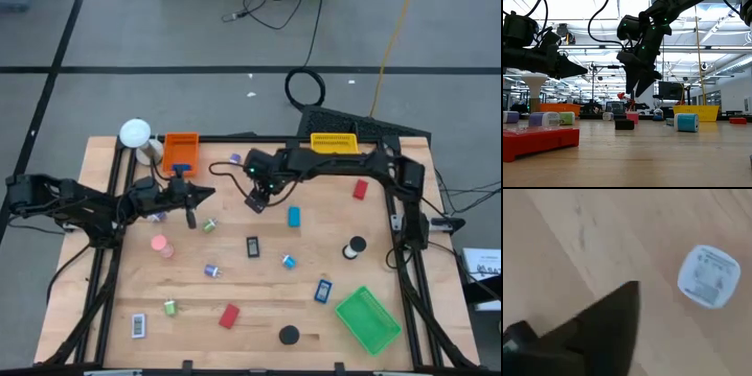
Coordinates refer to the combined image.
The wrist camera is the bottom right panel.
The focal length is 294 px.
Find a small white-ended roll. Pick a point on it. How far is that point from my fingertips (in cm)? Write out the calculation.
Where the fingertips would meet: pixel (699, 294), depth: about 10.9 cm
Small white-ended roll: pixel (709, 276), depth: about 15.2 cm
Ahead = object depth - fingertip depth = 15.2 - 10.9 = 4.3 cm
Right of the fingertips: about 0.9 cm
Down from the fingertips: about -0.2 cm
Total distance = sqrt(ahead^2 + right^2 + down^2) = sqrt(4.3^2 + 0.9^2 + (-0.2)^2) = 4.4 cm
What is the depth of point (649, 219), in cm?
18.2
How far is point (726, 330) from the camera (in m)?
0.18
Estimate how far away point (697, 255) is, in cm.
15.5
